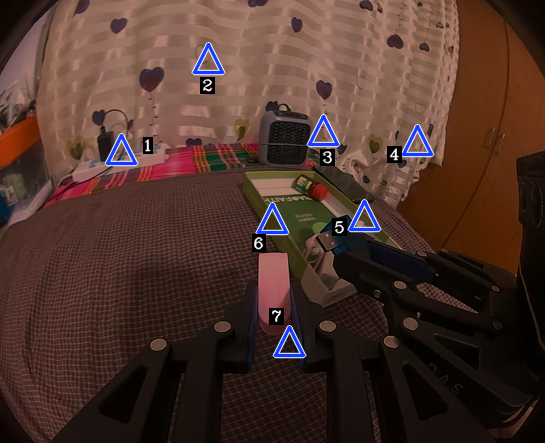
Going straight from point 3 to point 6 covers 48.8 cm.
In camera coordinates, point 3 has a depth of 60.2 cm.
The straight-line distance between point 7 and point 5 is 21.7 cm.
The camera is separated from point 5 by 29.7 cm.
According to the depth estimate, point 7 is 17.2 cm from the camera.
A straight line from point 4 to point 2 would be 80.1 cm long.
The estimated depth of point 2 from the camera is 34.9 cm.
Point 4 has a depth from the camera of 64.8 cm.
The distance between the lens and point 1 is 41.9 cm.
